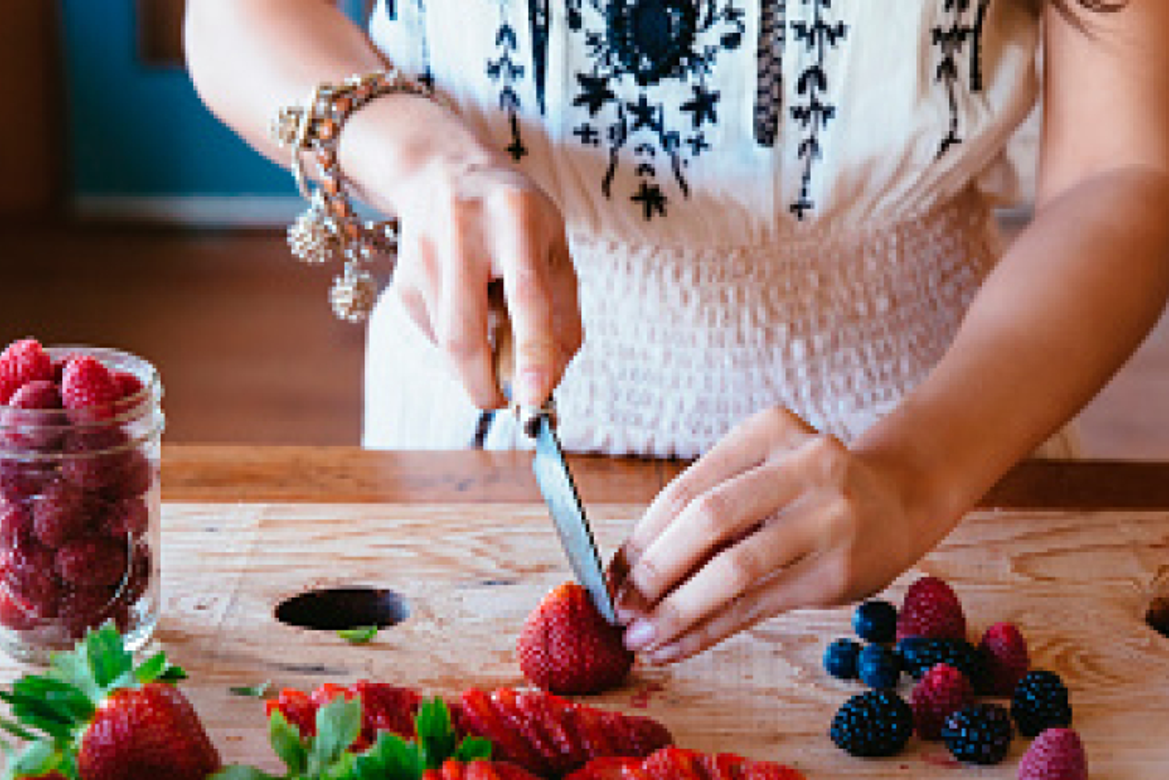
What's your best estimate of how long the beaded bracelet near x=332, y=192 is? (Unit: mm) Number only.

109

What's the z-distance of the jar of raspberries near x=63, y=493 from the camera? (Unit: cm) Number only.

152.1

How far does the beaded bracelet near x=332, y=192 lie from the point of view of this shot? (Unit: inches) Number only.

65.8

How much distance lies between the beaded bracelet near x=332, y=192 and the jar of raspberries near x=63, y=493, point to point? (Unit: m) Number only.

0.225

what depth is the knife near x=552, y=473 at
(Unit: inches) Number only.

62.1

